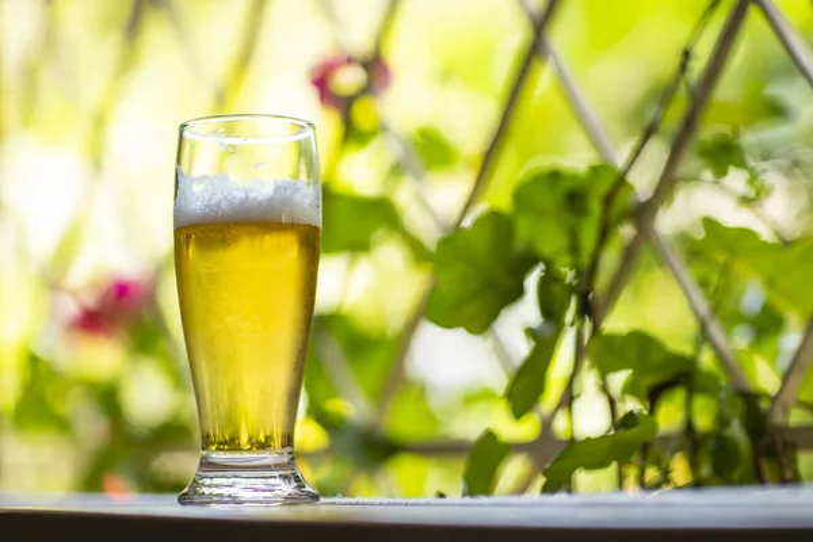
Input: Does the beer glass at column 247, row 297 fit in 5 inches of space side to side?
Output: yes
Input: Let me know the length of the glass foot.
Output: The maximum extent of the glass foot is roughly 2.2 inches.
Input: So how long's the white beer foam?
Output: The length of the white beer foam is about 2.7 inches.
